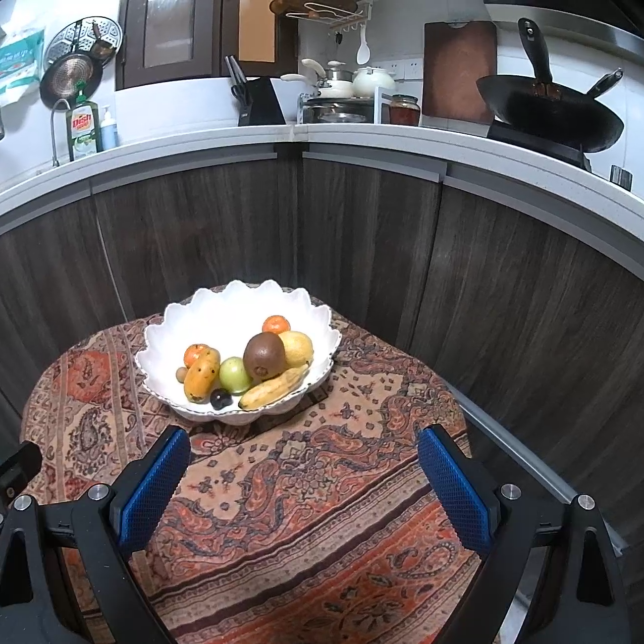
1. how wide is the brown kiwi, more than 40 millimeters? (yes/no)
yes
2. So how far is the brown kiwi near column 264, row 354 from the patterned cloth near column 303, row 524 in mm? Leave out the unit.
199
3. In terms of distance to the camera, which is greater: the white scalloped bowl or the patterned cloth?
white scalloped bowl
